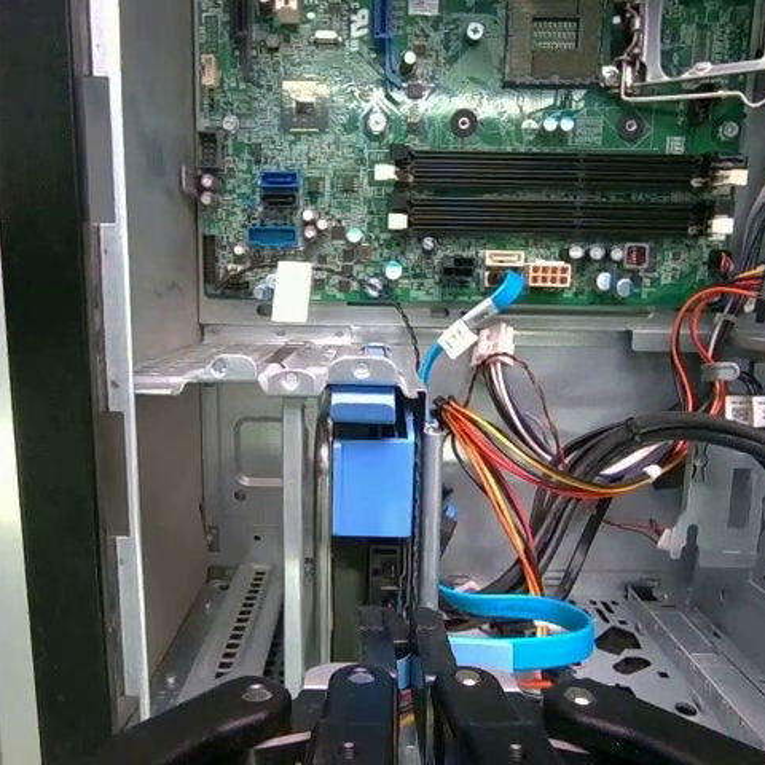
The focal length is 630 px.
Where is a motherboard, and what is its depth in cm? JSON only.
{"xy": [424, 147], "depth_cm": 28.3}
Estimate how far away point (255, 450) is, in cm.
32.3
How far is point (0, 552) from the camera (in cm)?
34.1
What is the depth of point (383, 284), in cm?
29.3
